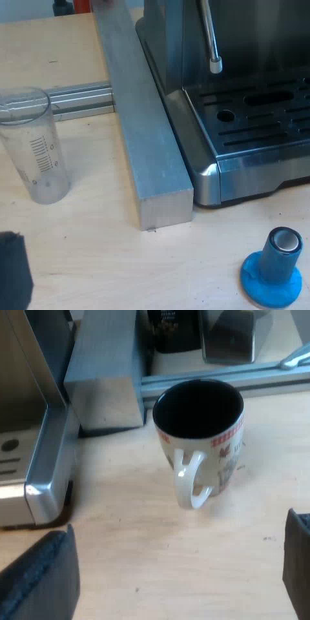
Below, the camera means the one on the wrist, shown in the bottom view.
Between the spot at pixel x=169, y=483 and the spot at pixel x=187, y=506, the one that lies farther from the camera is the spot at pixel x=169, y=483.
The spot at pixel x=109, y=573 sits 373 mm from the camera.
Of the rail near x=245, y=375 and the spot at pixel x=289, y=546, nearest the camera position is the spot at pixel x=289, y=546.
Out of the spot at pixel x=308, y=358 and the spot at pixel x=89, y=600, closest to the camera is the spot at pixel x=89, y=600.
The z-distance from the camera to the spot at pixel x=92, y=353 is 492 mm.
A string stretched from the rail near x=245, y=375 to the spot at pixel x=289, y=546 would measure 419 mm.
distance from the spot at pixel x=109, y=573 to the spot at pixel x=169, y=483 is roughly 117 mm
